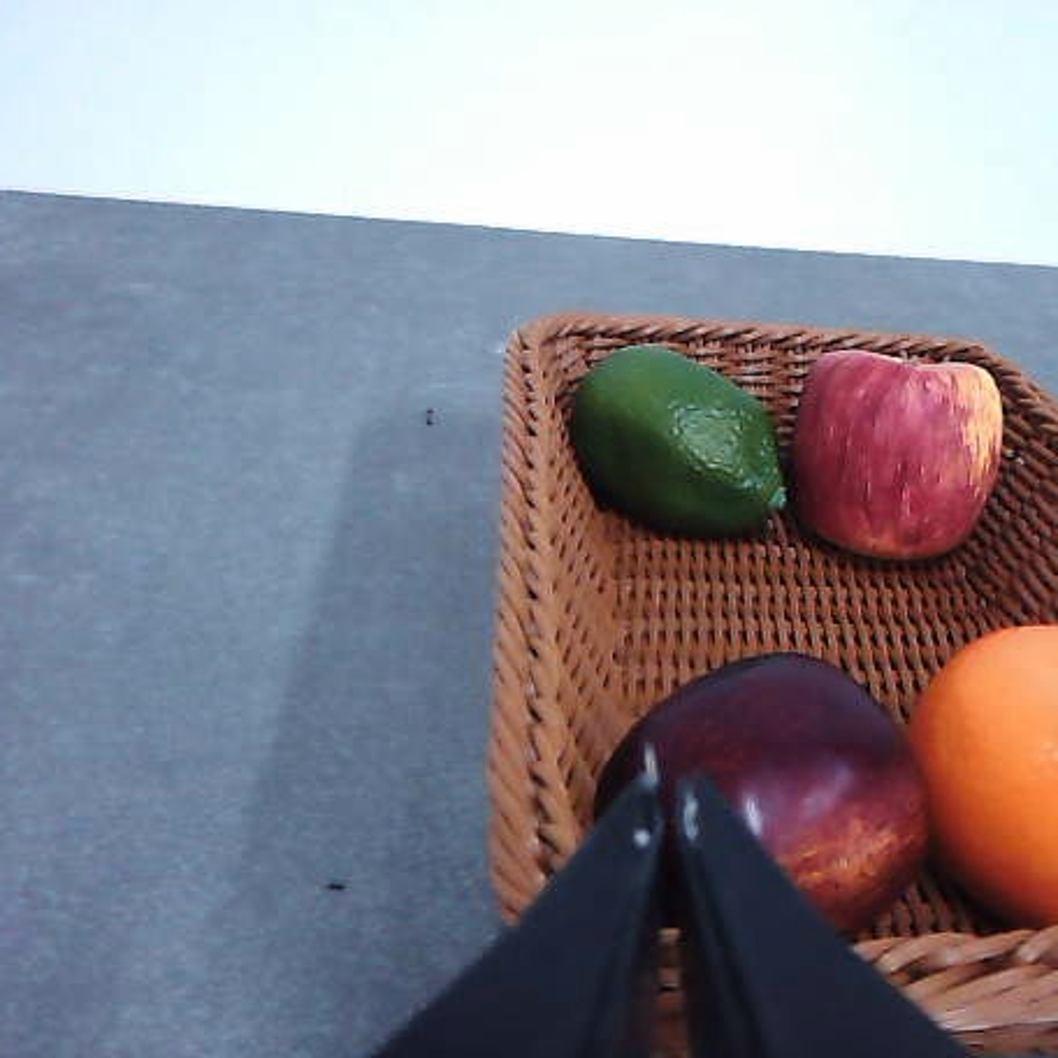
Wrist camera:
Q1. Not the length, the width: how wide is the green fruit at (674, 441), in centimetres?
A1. 7.9 centimetres.

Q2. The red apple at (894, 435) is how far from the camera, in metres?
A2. 0.334 metres.

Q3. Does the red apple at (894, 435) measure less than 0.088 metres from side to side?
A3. Yep.

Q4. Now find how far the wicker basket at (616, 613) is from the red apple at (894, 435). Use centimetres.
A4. 10.5 centimetres.

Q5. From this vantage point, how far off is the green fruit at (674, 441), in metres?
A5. 0.346 metres.

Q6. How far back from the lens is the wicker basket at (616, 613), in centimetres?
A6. 33.1 centimetres.

